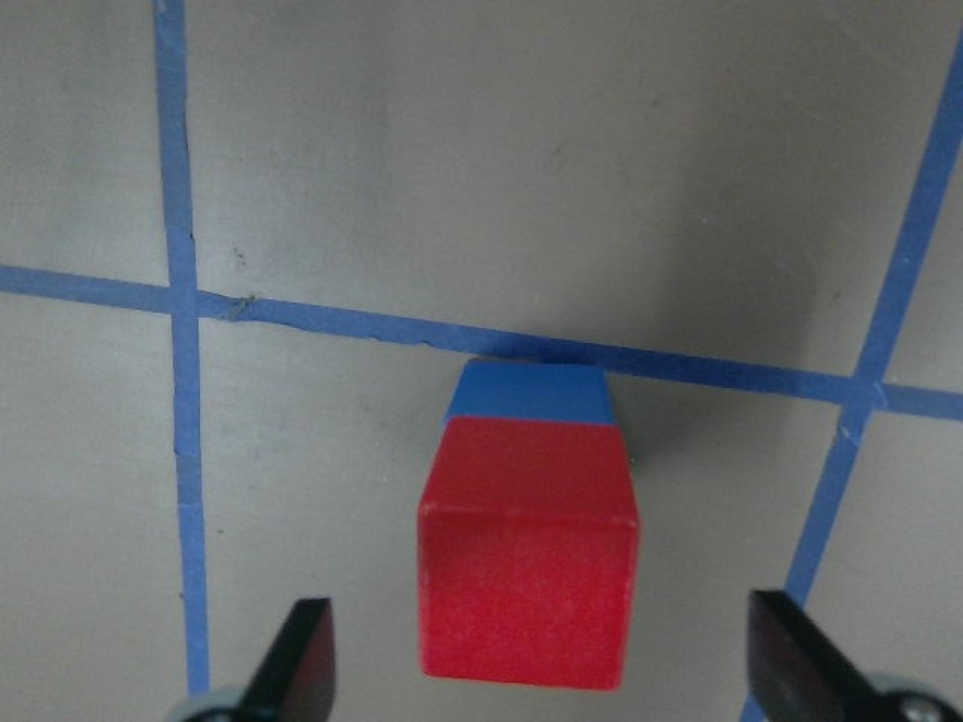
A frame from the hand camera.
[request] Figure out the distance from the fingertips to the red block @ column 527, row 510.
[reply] 0.025 m.
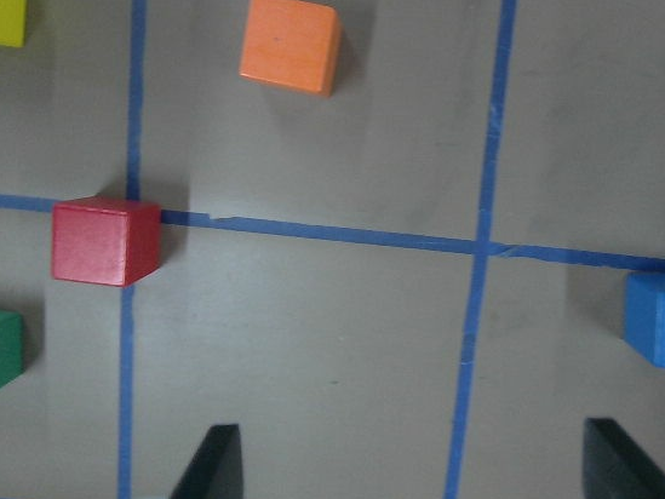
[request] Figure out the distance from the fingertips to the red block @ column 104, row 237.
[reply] 0.261 m.
